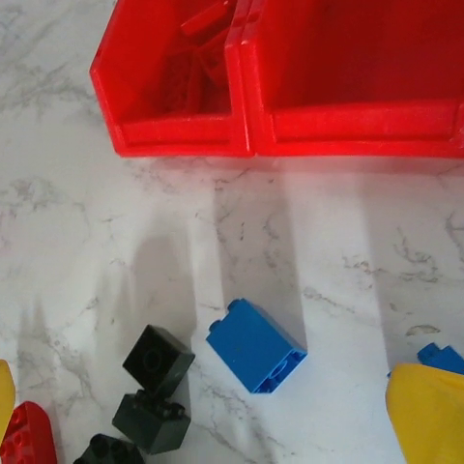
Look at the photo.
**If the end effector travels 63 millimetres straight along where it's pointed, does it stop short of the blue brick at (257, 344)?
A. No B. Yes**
B.

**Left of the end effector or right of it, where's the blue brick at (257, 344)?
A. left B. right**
B.

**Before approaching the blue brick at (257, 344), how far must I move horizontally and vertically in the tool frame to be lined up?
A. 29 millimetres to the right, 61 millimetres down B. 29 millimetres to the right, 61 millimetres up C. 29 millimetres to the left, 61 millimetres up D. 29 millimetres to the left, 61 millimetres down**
A.

